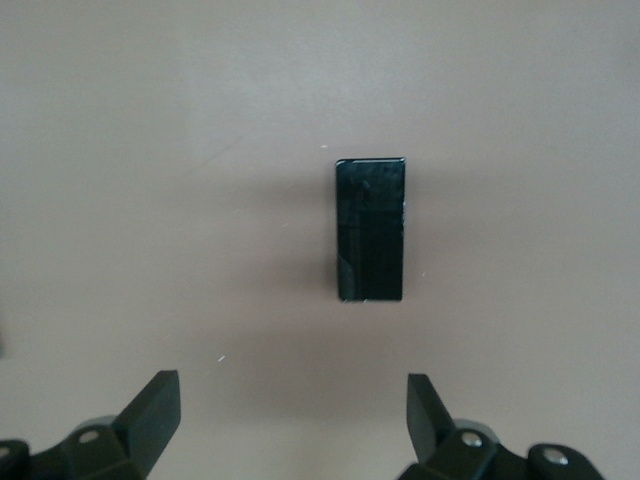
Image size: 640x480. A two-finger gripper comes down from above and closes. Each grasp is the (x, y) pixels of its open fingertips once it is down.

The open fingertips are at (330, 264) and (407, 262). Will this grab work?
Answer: Yes

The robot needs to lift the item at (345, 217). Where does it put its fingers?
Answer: [[327, 232], [411, 231]]

